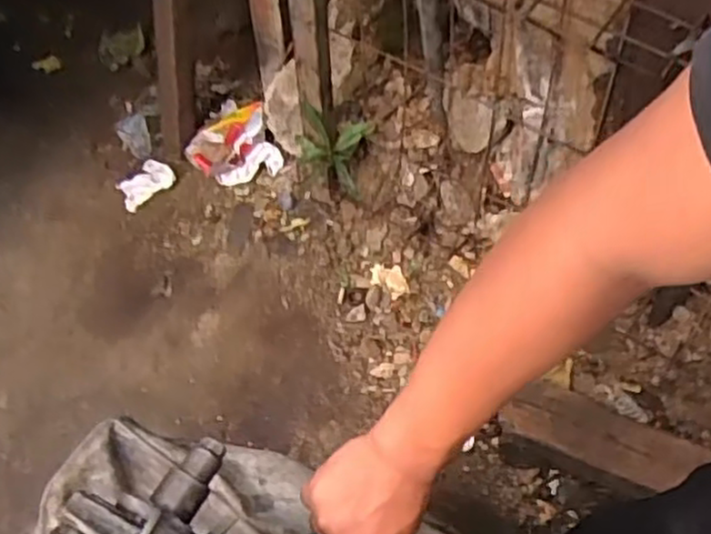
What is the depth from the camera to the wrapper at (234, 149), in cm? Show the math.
Opposite edges: (185, 158), (265, 126)
Real size across the view: about 18.4 cm
Size in pixels = sqrt((265 - 185)^2 + (158 - 126)^2) = 86 px
Focal length: about 730 px
Depth = focal length * real size / size in pixels = 730 * 18.4 / 86 = 156.2 cm
